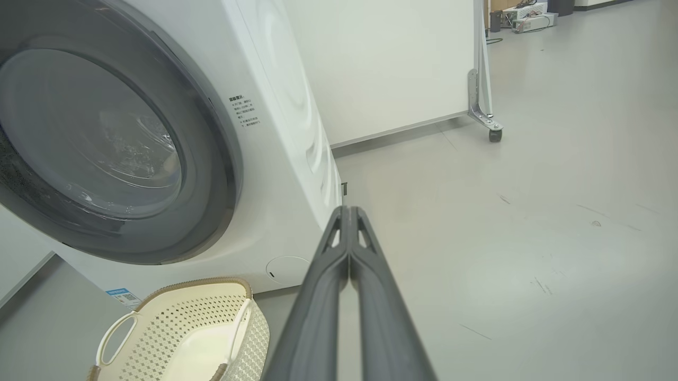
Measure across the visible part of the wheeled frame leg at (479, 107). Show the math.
Physical size ≈ 24.4 cm
Edges: (468, 82), (495, 141)
Apparent size = √((495 − 468)² + (141 − 82)²) = 65 px
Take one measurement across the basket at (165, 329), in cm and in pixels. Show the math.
Physical size ≈ 31.0 cm
Edges: (108, 329), (268, 329)
Apparent size = 268 − 108 = 160 px
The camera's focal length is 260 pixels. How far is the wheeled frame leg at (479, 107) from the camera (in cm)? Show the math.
Depth = focal length × physical size / apparent size = 260 × 24.4 / 65 = 97.6 cm
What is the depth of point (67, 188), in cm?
46.2
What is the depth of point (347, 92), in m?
0.955
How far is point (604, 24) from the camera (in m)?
1.865
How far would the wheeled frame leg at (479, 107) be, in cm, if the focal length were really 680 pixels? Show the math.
Depth = focal length × physical size / apparent size = 680 × 24.4 / 65 = 255.3 cm
